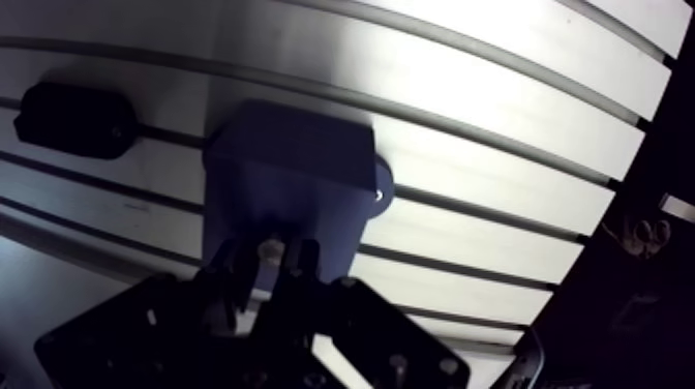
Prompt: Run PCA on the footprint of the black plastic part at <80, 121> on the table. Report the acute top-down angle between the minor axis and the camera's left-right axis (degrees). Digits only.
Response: 79

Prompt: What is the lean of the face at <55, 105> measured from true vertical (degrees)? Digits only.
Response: 63

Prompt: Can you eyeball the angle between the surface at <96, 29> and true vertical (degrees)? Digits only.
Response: 90

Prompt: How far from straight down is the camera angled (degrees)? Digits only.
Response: 30

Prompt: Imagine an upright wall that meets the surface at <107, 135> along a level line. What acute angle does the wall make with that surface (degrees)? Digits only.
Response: 78

